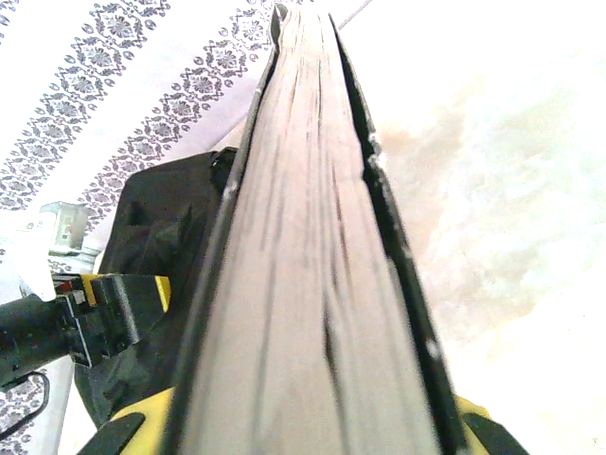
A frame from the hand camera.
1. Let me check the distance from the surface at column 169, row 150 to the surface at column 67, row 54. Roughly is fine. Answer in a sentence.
Taking depth into account, the surface at column 169, row 150 and the surface at column 67, row 54 are 21 centimetres apart.
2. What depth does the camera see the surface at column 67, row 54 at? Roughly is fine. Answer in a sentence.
Measured from the camera, the surface at column 67, row 54 is 52 centimetres away.
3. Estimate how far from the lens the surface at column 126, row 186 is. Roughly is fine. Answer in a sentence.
The camera sees the surface at column 126, row 186 at a depth of 53 centimetres.
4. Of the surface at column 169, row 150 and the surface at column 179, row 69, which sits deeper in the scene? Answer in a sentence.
In terms of distance to the camera, between the surface at column 169, row 150 and the surface at column 179, row 69 the larger belongs to the surface at column 169, row 150.
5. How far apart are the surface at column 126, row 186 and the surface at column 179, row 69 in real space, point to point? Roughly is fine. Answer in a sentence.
The real-world distance between the surface at column 126, row 186 and the surface at column 179, row 69 is approximately 19 centimetres.
